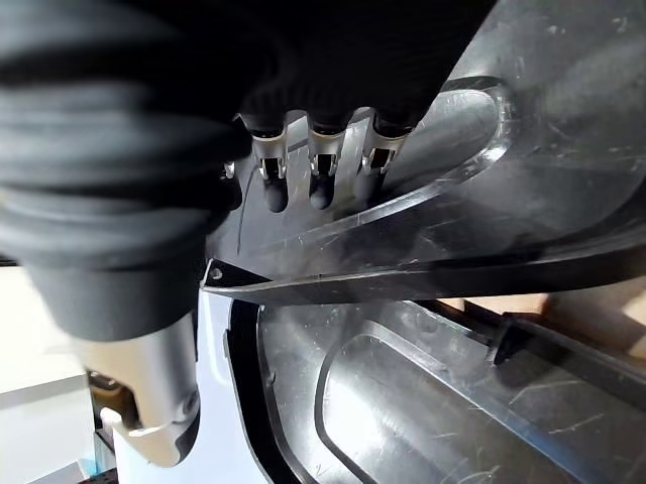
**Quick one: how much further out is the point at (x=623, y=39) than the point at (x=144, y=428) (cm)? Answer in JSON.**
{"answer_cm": 4.2}

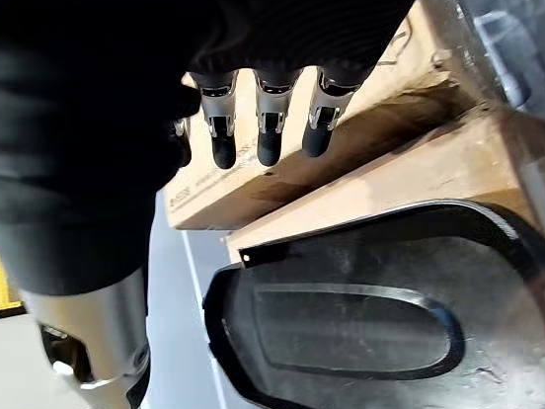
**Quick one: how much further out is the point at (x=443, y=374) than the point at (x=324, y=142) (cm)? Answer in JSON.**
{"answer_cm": 4.3}

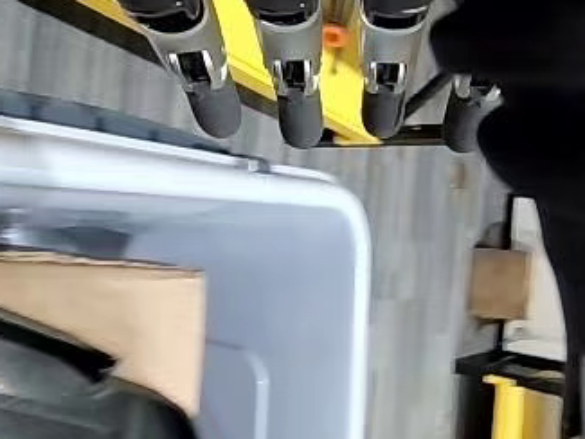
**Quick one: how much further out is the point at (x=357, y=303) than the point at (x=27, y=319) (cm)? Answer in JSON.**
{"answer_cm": 13.8}

